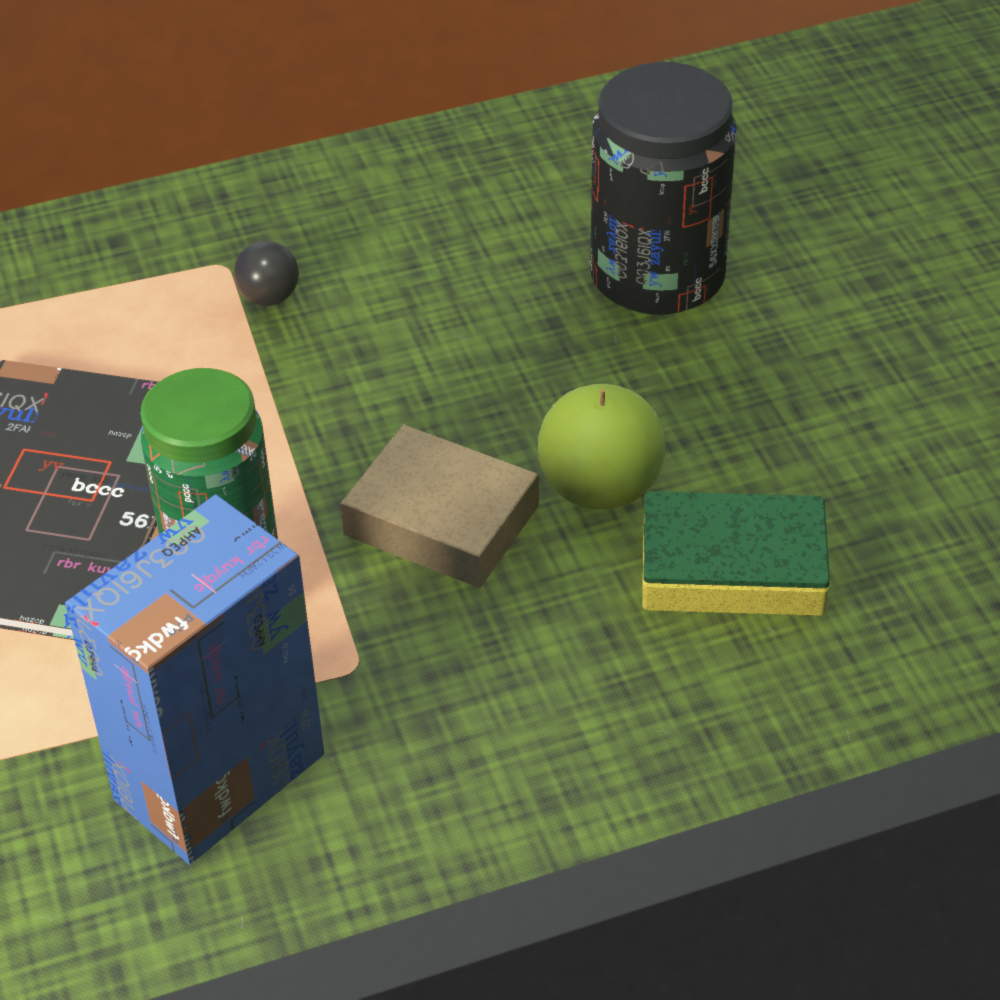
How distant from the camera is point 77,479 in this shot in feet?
4.047

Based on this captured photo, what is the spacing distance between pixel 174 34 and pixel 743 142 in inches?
63.71

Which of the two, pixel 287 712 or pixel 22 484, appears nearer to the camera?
pixel 287 712

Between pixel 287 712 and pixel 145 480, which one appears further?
pixel 145 480

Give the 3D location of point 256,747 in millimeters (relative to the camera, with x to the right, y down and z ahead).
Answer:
(-118, 120, 1055)

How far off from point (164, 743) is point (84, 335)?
1.350 feet

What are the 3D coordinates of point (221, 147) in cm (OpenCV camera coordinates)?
(-35.0, -44.2, 273.7)

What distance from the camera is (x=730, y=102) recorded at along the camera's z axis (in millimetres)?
1261

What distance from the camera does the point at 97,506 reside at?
1.219m

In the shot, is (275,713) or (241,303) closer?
(275,713)

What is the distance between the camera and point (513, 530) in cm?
120.2

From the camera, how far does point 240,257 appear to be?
1.328 m

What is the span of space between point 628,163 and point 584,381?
13.2 cm

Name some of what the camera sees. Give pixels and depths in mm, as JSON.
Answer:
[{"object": "box", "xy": [440, 505], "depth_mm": 1192}, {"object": "jar", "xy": [661, 187], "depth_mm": 1257}]

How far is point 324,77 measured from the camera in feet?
9.301

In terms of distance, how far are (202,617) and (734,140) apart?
0.478 metres

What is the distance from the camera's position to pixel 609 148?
1.261 m

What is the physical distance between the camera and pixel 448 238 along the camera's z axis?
139.0cm
